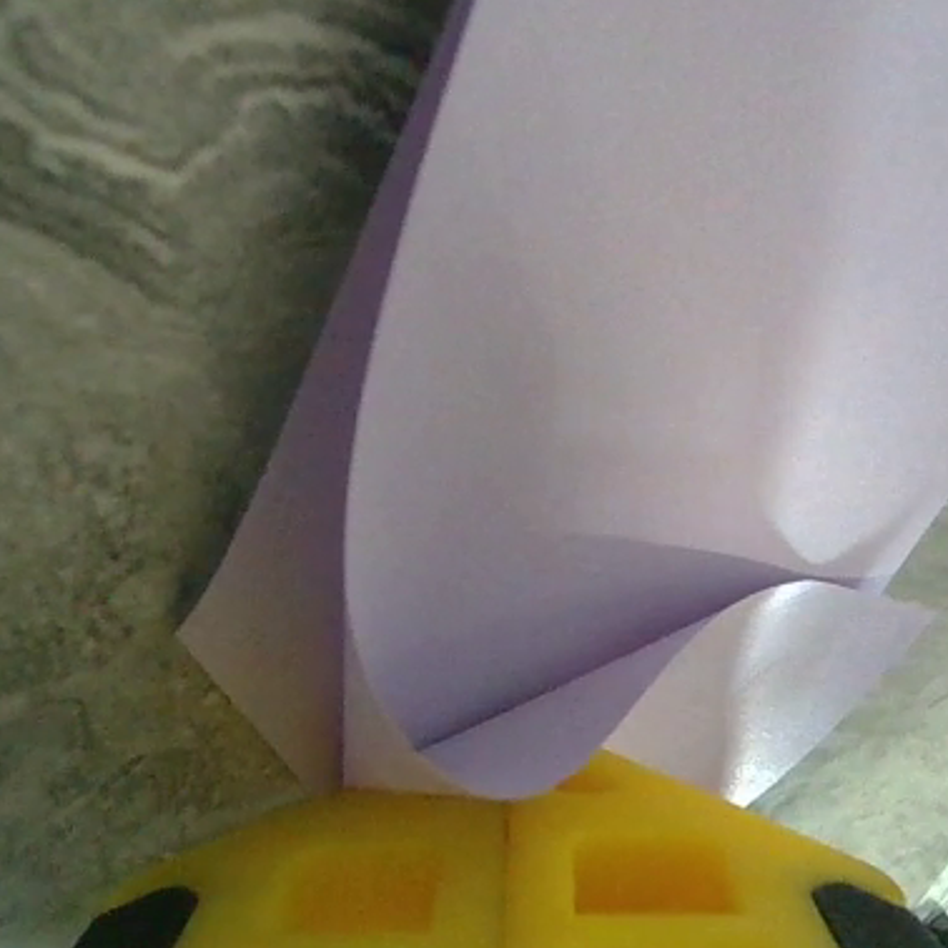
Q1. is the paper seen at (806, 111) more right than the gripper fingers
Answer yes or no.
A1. yes

